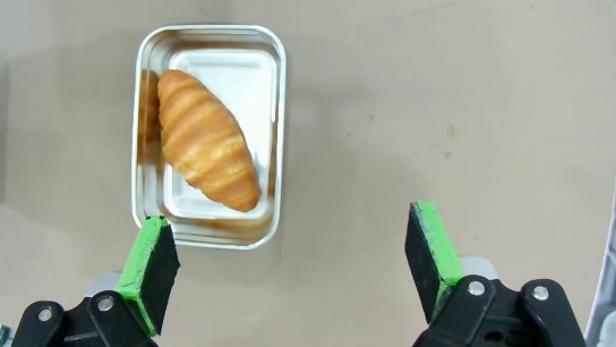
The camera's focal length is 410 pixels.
How long is the croissant roll near x=204, y=143 at its longest point (m)? Round it.
0.13 m.
What does the croissant roll near x=204, y=143 measure across (m)? Round it.
0.07 m.
camera to the croissant roll near x=204, y=143 distance pls
Use m. Round it.
0.35 m.
